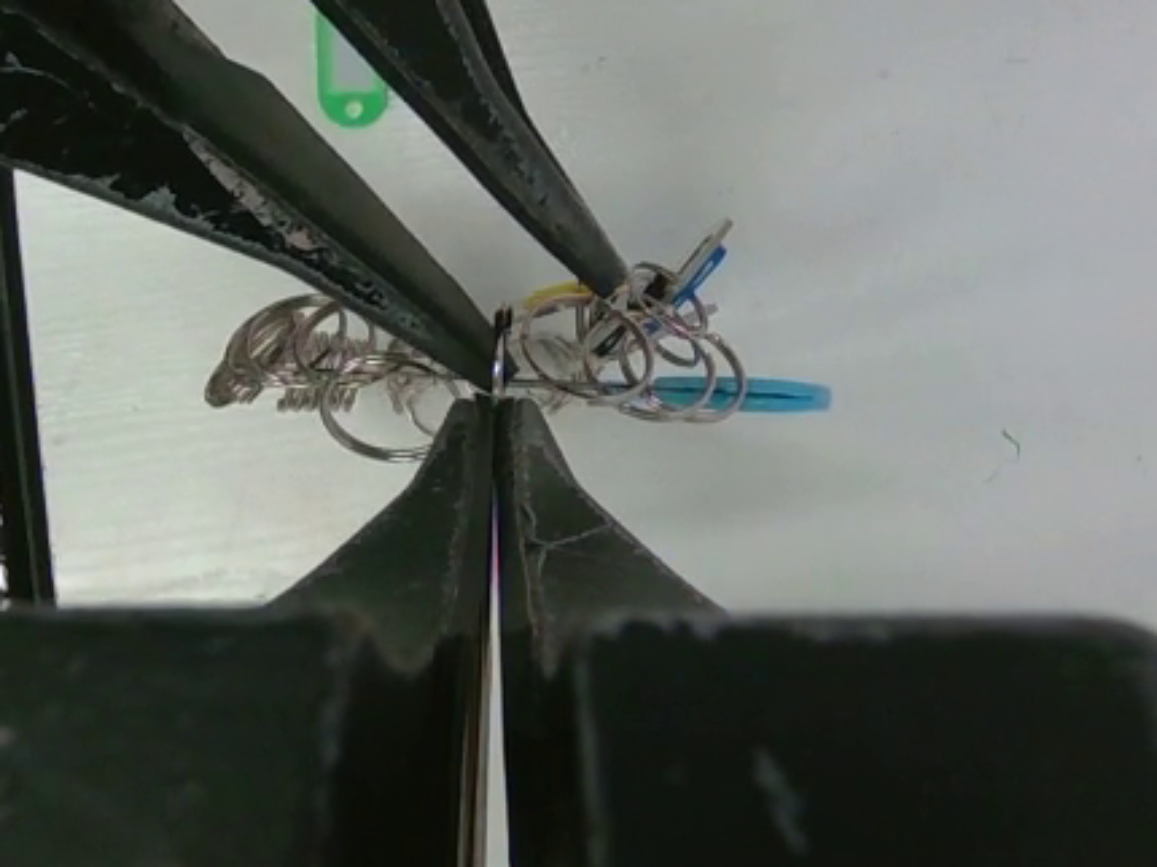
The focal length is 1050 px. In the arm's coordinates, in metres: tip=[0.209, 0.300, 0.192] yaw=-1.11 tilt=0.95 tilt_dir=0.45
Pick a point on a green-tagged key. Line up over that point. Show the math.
Green-tagged key: pixel (353, 95)
Spot straight below the gripper: (490, 390)
Error right in the image ~ -0.043 m
Error up in the image ~ 0.093 m
Image right, in the arm's axes = (cos(yaw), sin(yaw)) = (cos(-1.11), sin(-1.11)) = (0.445, -0.896)
Image up, in the arm's axes = (-sin(yaw), cos(yaw)) = (0.896, 0.445)
Move = error right * image right + error up * image up = -0.043 * (0.445, -0.896) + 0.093 * (0.896, 0.445) = (0.064, 0.080) m
Goal = tip + move = (0.209, 0.300) + (0.064, 0.080) = (0.273, 0.380) m
Distance to move = sqrt(0.064**2 + 0.080**2) = 0.102 m
Lined up before the move (within 0.02 m)? 0.102 >= 0.02, so no
